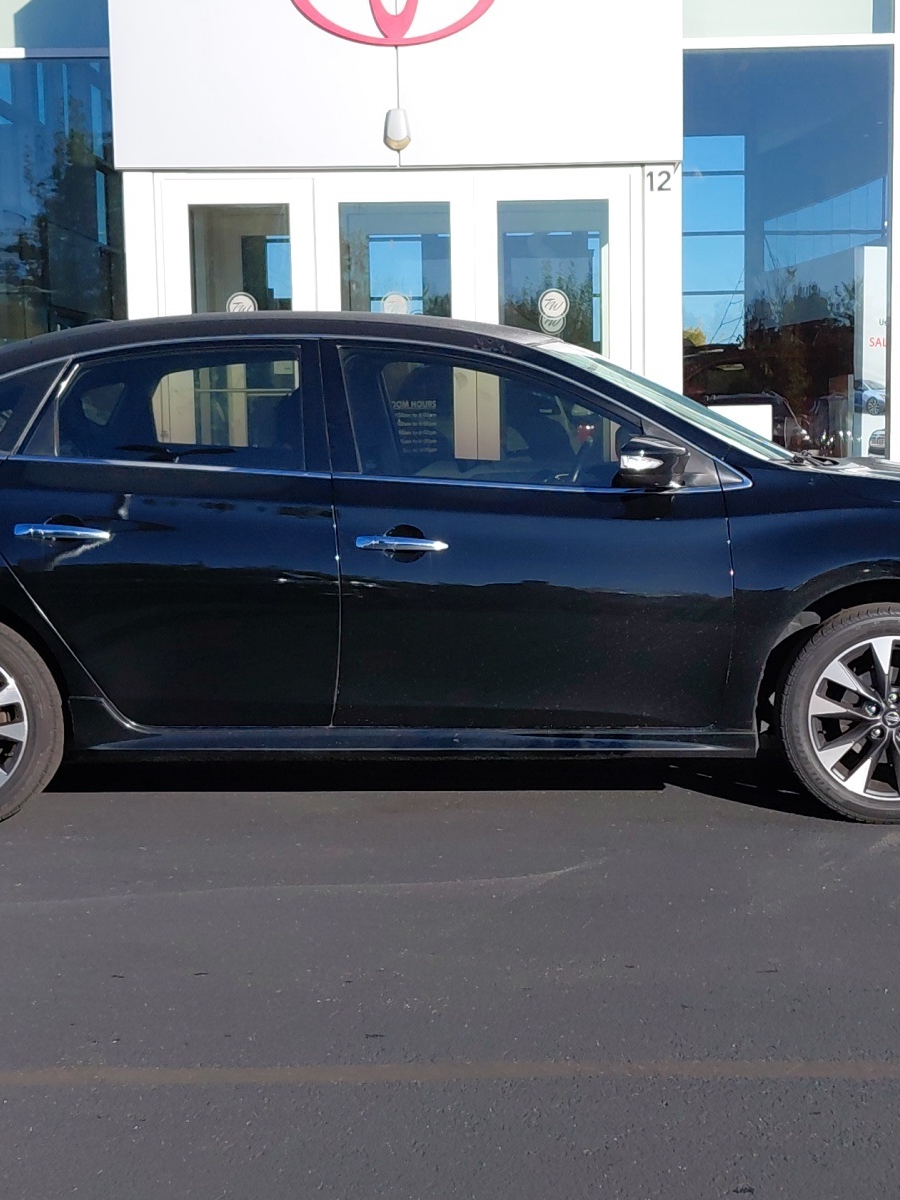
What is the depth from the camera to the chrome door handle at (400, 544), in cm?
320.0
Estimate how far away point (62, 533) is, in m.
3.188
